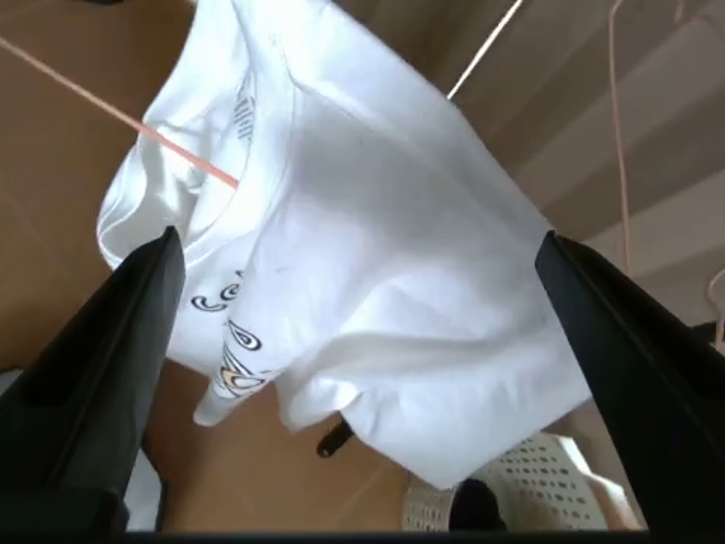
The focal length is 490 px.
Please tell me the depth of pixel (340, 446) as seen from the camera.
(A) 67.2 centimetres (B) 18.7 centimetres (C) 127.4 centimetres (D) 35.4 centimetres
C
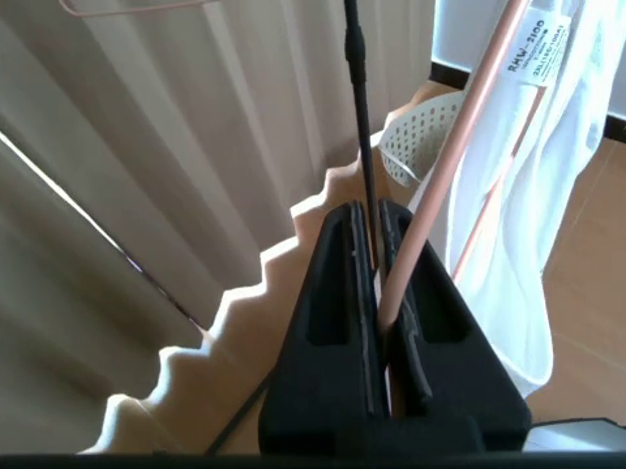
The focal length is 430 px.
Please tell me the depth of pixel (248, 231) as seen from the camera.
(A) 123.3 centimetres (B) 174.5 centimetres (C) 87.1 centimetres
A
